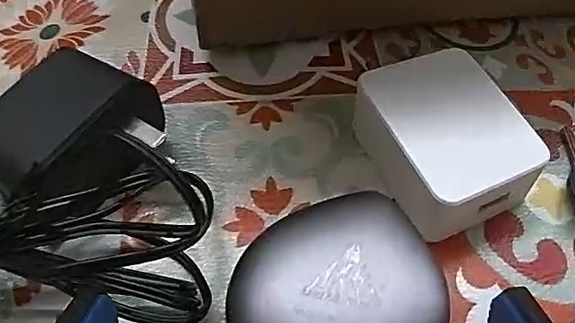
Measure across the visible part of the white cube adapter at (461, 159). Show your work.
Actual size ≈ 5.6 cm
Edges: (406, 61), (492, 215)
Size in pixels = √((492 − 406)² + (215 − 61)²) = 176 px
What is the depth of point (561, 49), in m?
0.21
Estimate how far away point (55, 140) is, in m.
0.13
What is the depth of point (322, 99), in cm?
18.5
